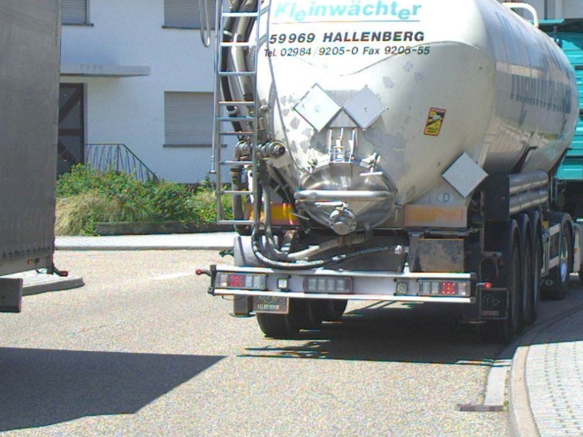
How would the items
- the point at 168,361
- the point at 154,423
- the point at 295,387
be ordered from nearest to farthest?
the point at 154,423 → the point at 295,387 → the point at 168,361

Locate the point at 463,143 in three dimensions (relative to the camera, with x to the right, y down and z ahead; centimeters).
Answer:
(149, -65, 1888)

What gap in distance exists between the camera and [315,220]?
19.2 meters

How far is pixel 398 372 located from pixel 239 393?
2.57 metres

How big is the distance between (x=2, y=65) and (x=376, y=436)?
4066mm

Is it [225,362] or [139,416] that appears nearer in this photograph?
[139,416]

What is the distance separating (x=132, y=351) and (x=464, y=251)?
312cm

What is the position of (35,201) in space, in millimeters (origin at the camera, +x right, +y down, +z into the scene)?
(-2009, -131, 16978)

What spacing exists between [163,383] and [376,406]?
6.98ft

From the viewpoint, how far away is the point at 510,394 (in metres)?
16.6

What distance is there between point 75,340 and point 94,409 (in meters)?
5.84

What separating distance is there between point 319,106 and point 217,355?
8.13 feet

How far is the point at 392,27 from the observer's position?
18518 millimetres

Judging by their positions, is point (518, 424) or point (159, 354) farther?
point (159, 354)

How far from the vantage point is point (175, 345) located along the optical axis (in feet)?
66.6

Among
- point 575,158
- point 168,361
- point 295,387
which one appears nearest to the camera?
point 295,387

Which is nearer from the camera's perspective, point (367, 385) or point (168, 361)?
point (367, 385)

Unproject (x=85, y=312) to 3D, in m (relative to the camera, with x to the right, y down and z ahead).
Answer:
(-2.27, 1.03, 23.84)

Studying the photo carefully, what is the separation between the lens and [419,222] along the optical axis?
62.8ft

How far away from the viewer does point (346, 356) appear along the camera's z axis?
19537 mm

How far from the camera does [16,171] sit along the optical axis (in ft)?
53.1

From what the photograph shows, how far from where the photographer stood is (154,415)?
567 inches

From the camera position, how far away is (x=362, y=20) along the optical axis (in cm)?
1856
